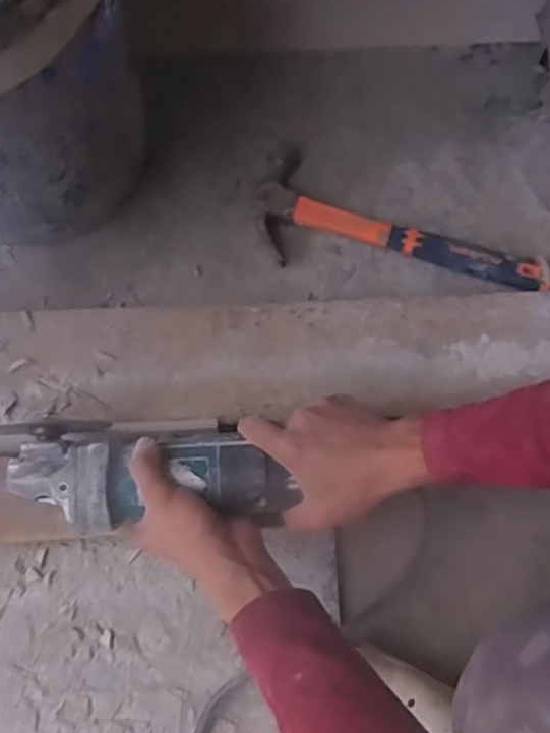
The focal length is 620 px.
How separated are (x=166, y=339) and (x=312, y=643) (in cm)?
30.6

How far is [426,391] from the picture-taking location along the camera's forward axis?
1.904 ft

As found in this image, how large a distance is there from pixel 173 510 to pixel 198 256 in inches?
12.42

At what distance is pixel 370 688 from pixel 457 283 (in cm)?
43.3

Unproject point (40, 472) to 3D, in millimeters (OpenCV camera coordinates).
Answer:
(-181, 82, 477)

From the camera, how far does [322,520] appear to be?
474 millimetres

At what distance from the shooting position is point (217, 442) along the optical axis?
0.501m

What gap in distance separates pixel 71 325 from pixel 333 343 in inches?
9.82

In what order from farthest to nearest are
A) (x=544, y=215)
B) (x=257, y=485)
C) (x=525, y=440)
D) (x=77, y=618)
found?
(x=544, y=215)
(x=77, y=618)
(x=257, y=485)
(x=525, y=440)

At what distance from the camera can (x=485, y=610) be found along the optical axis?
587 millimetres

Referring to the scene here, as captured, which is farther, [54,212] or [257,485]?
[54,212]

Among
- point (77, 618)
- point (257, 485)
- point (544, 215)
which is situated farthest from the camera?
point (544, 215)

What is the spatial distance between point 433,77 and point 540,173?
172mm

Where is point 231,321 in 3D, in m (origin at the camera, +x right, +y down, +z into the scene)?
(-0.042, -0.043, 0.592)

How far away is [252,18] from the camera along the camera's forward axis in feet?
2.525

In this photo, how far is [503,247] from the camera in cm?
67.8

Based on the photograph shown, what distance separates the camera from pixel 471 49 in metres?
0.739

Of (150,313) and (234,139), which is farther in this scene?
(234,139)

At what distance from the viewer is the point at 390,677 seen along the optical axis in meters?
0.527

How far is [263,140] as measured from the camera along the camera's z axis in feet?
2.311

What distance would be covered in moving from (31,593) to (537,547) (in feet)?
1.595

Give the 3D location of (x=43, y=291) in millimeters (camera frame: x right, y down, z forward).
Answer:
(-246, -80, 657)

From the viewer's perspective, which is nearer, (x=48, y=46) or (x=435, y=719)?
(x=48, y=46)
